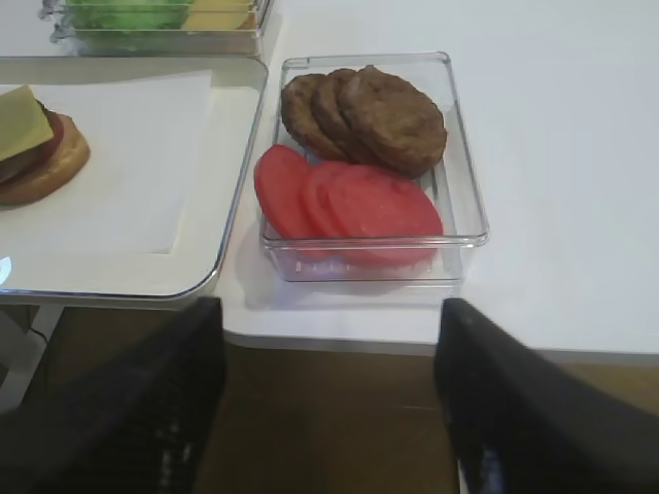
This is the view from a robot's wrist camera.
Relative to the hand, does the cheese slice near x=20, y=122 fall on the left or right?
left
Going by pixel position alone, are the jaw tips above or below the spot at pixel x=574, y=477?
above
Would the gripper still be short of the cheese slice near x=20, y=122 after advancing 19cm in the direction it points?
yes
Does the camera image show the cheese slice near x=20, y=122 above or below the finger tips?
above
